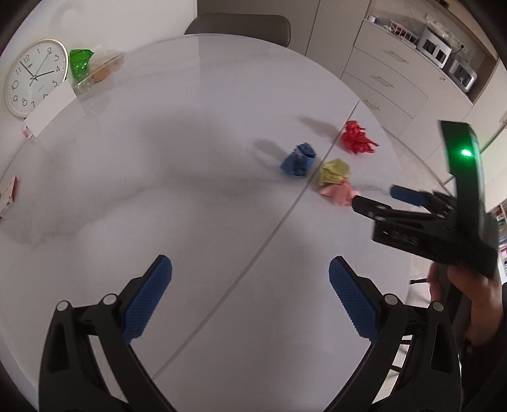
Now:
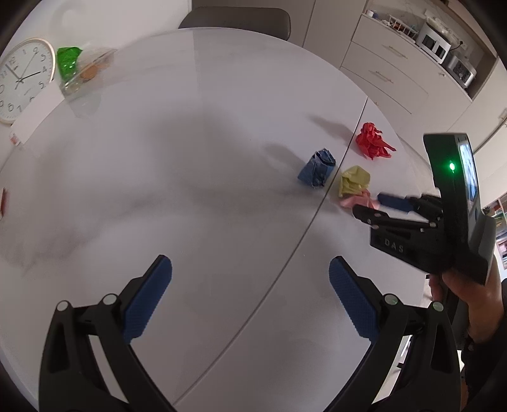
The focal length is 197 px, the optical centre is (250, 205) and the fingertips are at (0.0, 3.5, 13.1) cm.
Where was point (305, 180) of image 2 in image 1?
[288, 170]
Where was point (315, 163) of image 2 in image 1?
[296, 155]
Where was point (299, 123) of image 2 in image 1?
[287, 122]
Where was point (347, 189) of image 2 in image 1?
[327, 179]
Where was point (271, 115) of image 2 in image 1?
[262, 115]
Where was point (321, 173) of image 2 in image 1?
[303, 164]
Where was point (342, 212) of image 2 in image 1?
[322, 199]
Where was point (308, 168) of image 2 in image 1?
[290, 160]
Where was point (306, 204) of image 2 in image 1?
[289, 191]
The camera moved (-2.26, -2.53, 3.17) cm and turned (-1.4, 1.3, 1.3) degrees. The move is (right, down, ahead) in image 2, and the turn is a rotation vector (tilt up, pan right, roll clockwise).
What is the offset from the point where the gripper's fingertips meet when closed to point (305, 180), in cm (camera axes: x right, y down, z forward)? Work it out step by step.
In image 1: (288, 170)
Lens distortion: too large to triangulate
Depth ≈ 23.1 cm
Right of the camera ≈ 6.7 cm
Down from the camera ≈ -3.1 cm
From the fingertips = (right, down, depth) − fingertips = (6.7, -3.1, 23.1) − (0.0, 3.5, 13.1) = (6.7, -6.6, 10.0) cm
Between the fingers? no
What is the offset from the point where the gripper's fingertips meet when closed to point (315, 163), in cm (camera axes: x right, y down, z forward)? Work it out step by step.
In image 1: (296, 155)
Lens distortion: small
Without the rotation = (296, 155) rotated by (1.4, -1.3, -1.3) degrees = (290, 149)
Shift in x = 290 − 315 = -25 px
Pixels from centre = 290 − 250 = 40 px
Depth = (focal length × move right − pixels from centre × move ahead) ÷ shift = (197 × (-2.26) − 40 × 3.17) ÷ (-25) = (-445.22 − 126.8) ÷ (-25) = -572.02 ÷ (-25) = 22.9 cm
Right of the camera ≈ 8.0 cm
Down from the camera ≈ -5.2 cm
From the fingertips = (right, down, depth) − fingertips = (8.0, -5.2, 22.9) − (0.0, 3.5, 13.1) = (8.0, -8.7, 9.8) cm
Between the fingers? no
